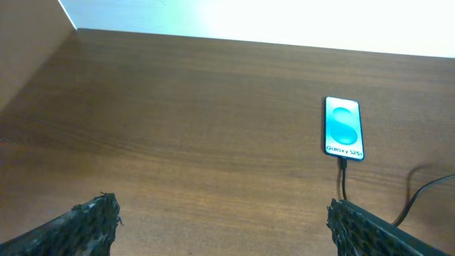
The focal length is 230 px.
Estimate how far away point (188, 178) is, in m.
0.43
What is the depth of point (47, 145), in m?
0.47
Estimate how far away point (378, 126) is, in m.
0.50
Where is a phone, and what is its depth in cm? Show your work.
Position in the image: (343, 146)
Edges: (325, 128), (361, 128)
Apparent size = 361 − 325 = 36 px
Real size ≈ 7.7 cm
Depth = focal length × real size ÷ apparent size = 230 × 7.7 ÷ 36 = 49.2 cm
